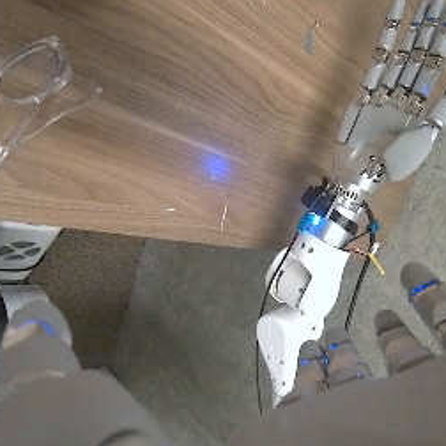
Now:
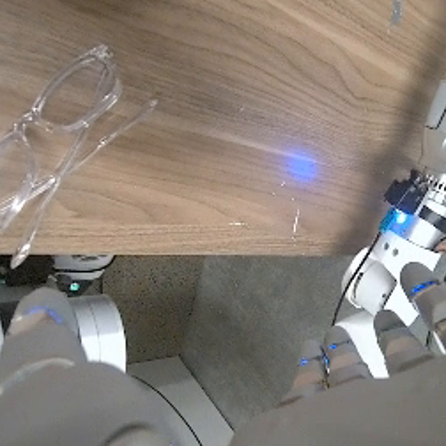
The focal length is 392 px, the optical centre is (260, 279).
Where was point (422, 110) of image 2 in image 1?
[331, 127]
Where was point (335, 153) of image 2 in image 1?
[259, 155]
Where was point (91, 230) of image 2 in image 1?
[34, 201]
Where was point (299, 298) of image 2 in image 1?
[231, 303]
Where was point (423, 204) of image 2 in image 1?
[333, 208]
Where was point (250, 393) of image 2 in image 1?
[181, 400]
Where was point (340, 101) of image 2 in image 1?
[263, 111]
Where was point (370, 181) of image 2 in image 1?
[287, 184]
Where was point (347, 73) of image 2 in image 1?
[268, 88]
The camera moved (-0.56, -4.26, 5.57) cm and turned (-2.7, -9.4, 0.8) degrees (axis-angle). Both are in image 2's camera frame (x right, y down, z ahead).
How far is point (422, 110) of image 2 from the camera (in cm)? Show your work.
Match in image 1: (331, 127)
Lens distortion: small, but non-square pixels can throw off triangulation
Depth: about 51.3 cm
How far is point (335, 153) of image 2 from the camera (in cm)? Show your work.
Match in image 1: (259, 155)
Lens distortion: small, but non-square pixels can throw off triangulation
Depth: about 45.2 cm
